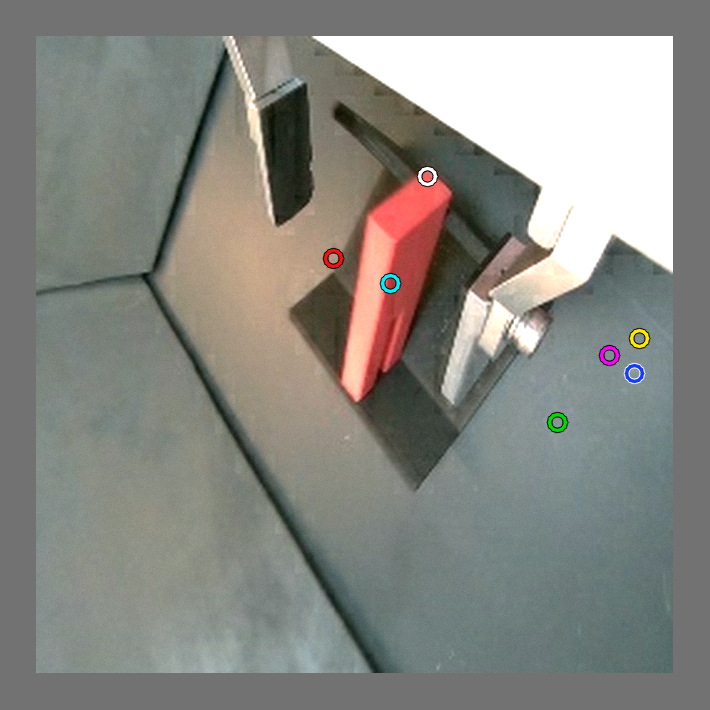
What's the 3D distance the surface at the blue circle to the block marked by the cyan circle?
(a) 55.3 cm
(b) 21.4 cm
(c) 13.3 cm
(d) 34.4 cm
(c) 13.3 cm
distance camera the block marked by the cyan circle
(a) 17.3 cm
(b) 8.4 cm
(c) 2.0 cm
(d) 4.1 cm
(a) 17.3 cm
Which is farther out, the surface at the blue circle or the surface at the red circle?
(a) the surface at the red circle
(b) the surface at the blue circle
(a) the surface at the red circle
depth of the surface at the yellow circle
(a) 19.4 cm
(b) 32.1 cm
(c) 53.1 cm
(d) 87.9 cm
(a) 19.4 cm
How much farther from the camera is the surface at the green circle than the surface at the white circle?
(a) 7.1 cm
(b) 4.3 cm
(b) 4.3 cm
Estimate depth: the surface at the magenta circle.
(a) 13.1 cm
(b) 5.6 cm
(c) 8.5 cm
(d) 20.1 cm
(d) 20.1 cm
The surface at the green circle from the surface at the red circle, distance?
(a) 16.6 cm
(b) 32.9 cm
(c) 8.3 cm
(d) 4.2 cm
(a) 16.6 cm
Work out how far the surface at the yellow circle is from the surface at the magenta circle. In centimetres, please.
1.4 cm
